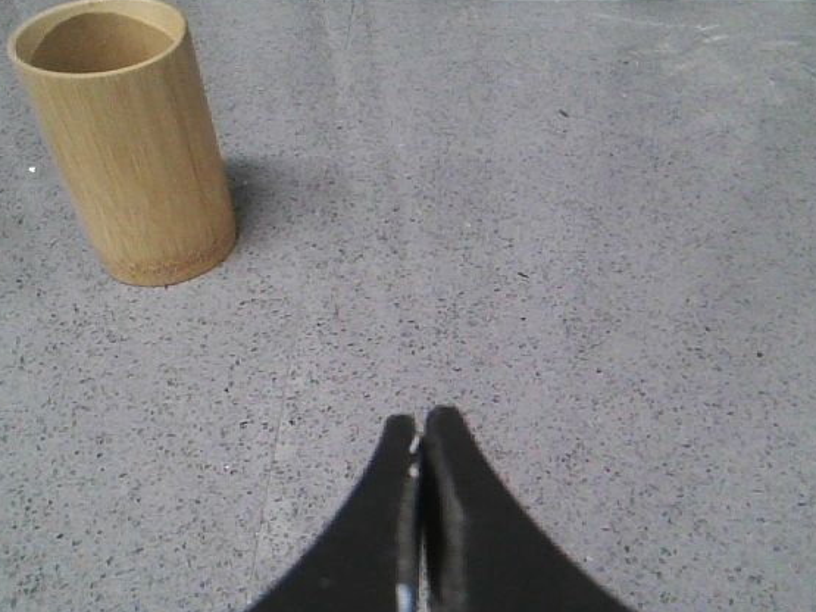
the cylinder how wide
In centimetres, please. Just the number.
7.4
The cylinder — depth? In centimetres, please. Just the number.
32.9
what length is the cylinder
In centimetres, please. Just the number.
14.8
